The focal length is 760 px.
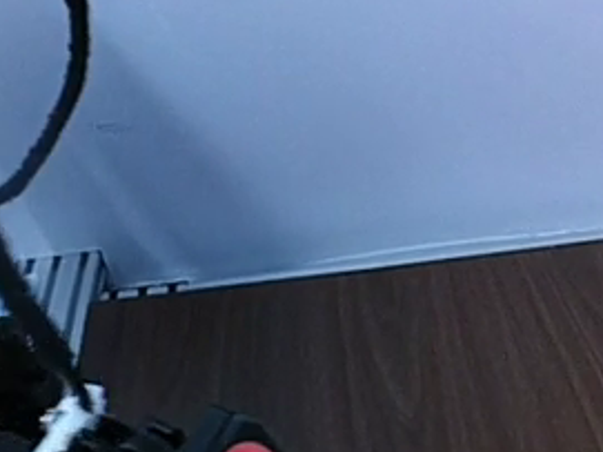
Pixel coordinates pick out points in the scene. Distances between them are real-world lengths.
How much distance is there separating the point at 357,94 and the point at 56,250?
13.12 inches

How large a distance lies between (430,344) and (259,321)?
148mm

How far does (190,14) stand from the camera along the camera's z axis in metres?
0.585

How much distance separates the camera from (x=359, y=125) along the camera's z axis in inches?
25.98

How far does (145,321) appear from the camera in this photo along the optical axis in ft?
2.158

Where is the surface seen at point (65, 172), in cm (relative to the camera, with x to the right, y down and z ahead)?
(-21.6, -5.0, 67.1)

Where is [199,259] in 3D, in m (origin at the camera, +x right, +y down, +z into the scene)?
(-0.102, 0.033, 0.746)

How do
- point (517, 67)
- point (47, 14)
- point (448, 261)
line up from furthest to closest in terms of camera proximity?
point (448, 261) > point (517, 67) > point (47, 14)

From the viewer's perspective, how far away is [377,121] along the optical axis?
659 millimetres

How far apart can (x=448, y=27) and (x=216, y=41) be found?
0.190 metres

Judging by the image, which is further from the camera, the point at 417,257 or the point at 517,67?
the point at 417,257

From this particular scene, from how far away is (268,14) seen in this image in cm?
58.9

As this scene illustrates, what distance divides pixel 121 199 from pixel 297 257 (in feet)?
0.599

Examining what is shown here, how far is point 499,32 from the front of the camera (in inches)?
23.99

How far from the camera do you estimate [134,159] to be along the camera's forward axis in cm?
66.7

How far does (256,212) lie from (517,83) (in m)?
0.268

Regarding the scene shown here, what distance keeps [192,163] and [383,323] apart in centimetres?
22.2

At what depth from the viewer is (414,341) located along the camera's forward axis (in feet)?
1.998

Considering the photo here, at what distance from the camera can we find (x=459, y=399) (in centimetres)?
55.9

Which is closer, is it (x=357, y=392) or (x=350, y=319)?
(x=357, y=392)

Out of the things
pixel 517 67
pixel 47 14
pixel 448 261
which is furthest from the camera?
pixel 448 261

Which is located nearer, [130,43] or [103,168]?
[130,43]

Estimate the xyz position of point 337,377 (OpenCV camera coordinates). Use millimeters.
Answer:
(28, 119, 589)
